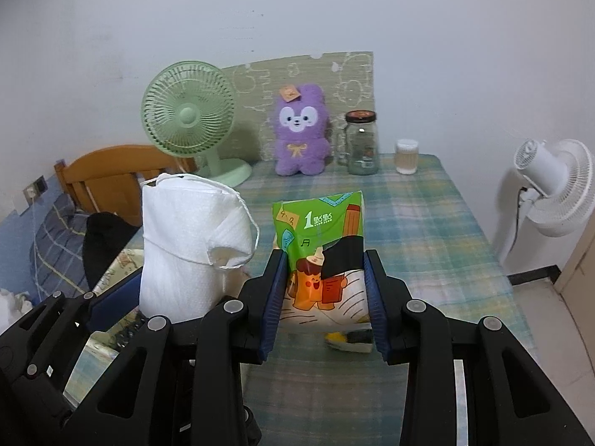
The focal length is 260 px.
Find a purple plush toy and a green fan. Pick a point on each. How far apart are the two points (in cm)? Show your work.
Purple plush toy: at (301, 147), depth: about 59.5 cm
Green fan: at (187, 109), depth: about 44.7 cm
Difference across the image: about 23.0 cm
Depth difference = 59.5 - 44.7 = 14.8 cm
Total distance = sqrt(difference across the image^2 + depth difference^2) = sqrt(23.0^2 + 14.8^2) = 27.4 cm
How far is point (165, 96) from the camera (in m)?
0.433
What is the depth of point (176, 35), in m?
0.544
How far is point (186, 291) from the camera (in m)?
0.102
